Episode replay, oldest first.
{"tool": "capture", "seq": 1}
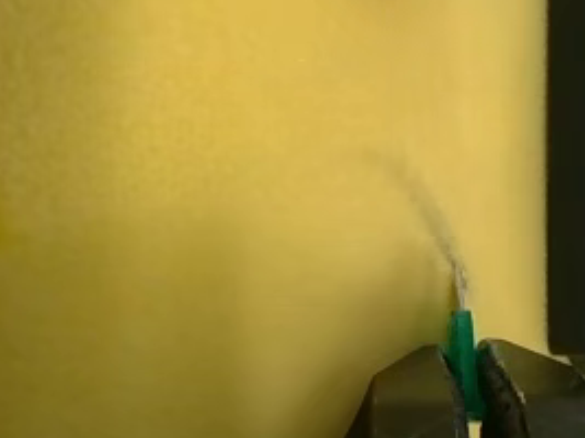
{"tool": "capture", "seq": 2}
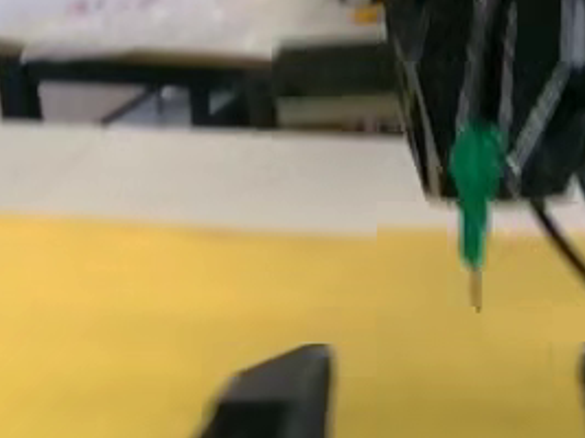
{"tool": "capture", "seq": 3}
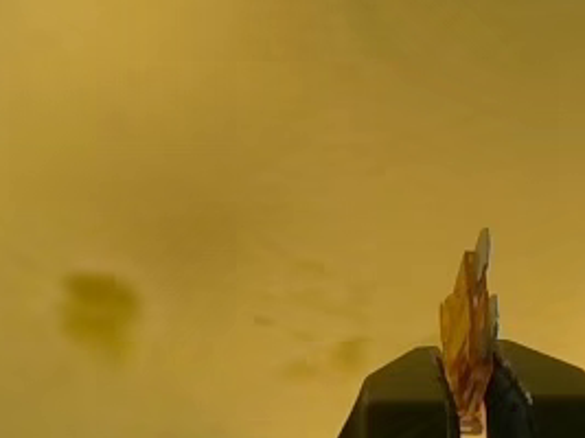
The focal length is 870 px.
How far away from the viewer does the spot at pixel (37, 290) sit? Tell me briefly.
Close to 109 millimeters.
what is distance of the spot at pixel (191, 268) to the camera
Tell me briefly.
That's 111 millimeters.
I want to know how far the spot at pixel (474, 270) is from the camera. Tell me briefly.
The camera is 109 millimeters from the spot at pixel (474, 270).
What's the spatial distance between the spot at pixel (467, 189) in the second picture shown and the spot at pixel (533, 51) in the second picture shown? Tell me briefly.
I get 32 millimeters.
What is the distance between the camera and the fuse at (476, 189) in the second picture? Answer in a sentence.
The camera is 121 millimeters from the fuse at (476, 189) in the second picture.
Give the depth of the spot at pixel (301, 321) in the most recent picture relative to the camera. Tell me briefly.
Close to 112 millimeters.
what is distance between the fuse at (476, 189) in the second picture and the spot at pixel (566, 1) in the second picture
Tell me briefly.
The distance is about 43 millimeters.
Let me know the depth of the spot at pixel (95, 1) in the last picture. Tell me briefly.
101 millimeters or so.
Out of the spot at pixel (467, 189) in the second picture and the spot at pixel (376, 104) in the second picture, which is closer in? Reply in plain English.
Going with the spot at pixel (467, 189) in the second picture.
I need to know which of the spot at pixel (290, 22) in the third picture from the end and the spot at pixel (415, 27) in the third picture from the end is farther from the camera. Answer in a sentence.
The spot at pixel (415, 27) in the third picture from the end is the more distant one.
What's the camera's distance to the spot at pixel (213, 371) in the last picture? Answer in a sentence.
The spot at pixel (213, 371) in the last picture sits about 114 millimeters away.
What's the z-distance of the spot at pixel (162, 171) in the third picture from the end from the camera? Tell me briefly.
Approximately 69 millimeters.
